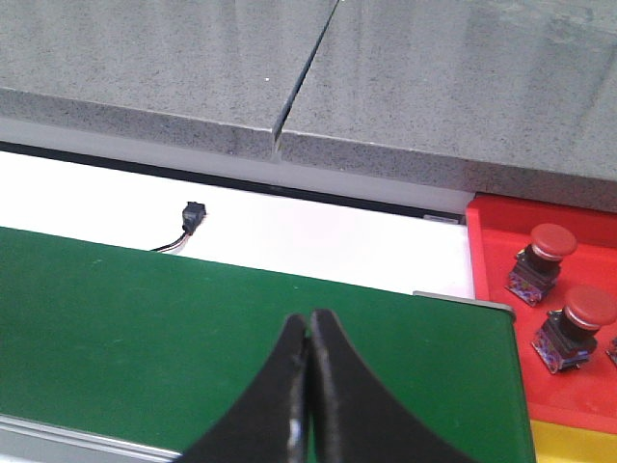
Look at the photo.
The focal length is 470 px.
(1) Would moving the gripper right in the camera's view bring it closer to the red button seen at (553, 240)?
1) no 2) yes
Solution: 2
(2) Is the small black plug seen at (194, 212) closest to the right or left edge of the photo?
1) right 2) left
Solution: 2
(3) If you nudge a selection box from the small black plug seen at (194, 212) to the red button seen at (553, 240) on this image using arrow keys, do you press right or left?
1) right 2) left
Solution: 1
(4) Gust hitting the red tray seen at (579, 397) on its outward-facing side: would it move right or left in the photo?
1) right 2) left
Solution: 2
